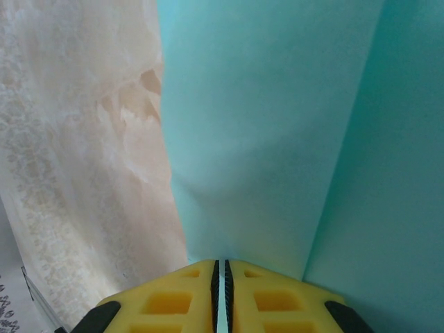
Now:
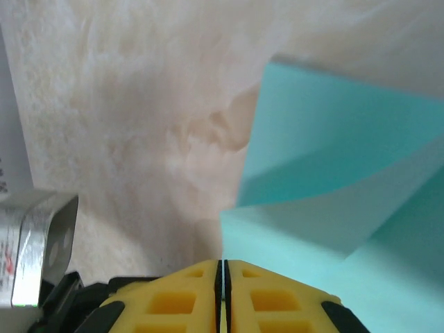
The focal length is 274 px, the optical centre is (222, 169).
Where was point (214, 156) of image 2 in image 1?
[153, 134]
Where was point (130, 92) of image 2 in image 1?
[54, 59]
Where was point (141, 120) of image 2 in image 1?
[70, 94]
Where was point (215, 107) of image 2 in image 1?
[145, 62]
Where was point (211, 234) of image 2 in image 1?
[162, 238]
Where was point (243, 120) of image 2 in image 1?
[180, 77]
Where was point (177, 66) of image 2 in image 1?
[95, 10]
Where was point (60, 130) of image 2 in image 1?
[3, 118]
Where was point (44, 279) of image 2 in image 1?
out of view
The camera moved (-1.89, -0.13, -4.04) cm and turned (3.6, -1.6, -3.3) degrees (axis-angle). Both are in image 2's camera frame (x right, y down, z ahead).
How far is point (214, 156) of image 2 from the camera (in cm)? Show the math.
Same point in image 1: (153, 134)
Lens distortion: small
With the camera's turn undone = (153, 134) rotated by (-3.6, 1.6, 3.3) degrees = (163, 148)
Disparity in x = 163 − 214 = -51 px
Pixels from centre = 163 − 222 = -59 px
Depth = (focal length × move right − pixels from centre × move ahead) / disparity = (274 × (-1.89) − (-59) × (-4.04)) / (-51) = (-517.86 − 238.36) / (-51) = -756.22 / (-51) = 14.8 cm
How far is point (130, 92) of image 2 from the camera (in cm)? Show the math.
Same point in image 1: (54, 59)
Lens distortion: small
With the camera's turn undone = (54, 59) rotated by (-3.6, 1.6, 3.3) degrees = (74, 71)
Disparity in x = 74 − 130 = -56 px
Pixels from centre = 74 − 222 = -148 px
Depth = (focal length × move right − pixels from centre × move ahead) / disparity = (274 × (-1.89) − (-148) × (-4.04)) / (-56) = (-517.86 − 597.92) / (-56) = -1115.78 / (-56) = 19.9 cm
